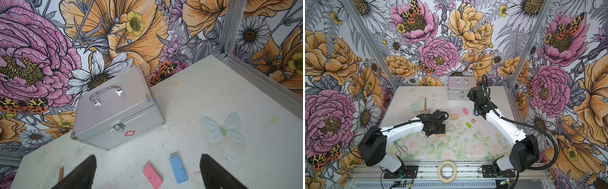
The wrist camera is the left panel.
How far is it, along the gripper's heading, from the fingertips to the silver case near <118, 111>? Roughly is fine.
approximately 0.18m
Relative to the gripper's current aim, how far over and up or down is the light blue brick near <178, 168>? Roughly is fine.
right 0.09m and down 0.20m
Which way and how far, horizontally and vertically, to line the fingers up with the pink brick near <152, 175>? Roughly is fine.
right 0.01m and down 0.23m
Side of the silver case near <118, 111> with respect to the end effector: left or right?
left
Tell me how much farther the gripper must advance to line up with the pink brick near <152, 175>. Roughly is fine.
approximately 0.12m
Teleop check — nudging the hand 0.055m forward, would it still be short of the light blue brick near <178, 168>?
yes
